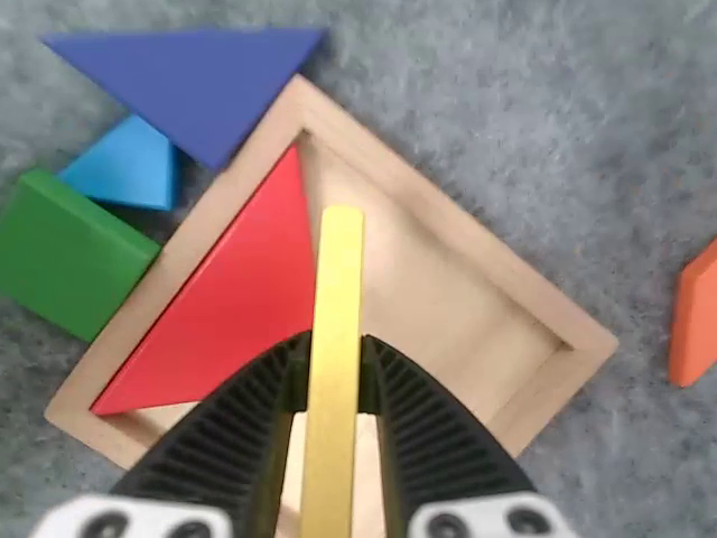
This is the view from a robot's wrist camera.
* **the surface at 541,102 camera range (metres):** 0.160
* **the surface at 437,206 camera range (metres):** 0.158
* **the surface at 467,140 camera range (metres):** 0.161
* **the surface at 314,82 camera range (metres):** 0.155
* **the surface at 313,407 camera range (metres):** 0.109
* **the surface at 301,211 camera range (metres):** 0.158
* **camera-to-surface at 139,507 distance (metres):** 0.074
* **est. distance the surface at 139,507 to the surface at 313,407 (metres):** 0.041
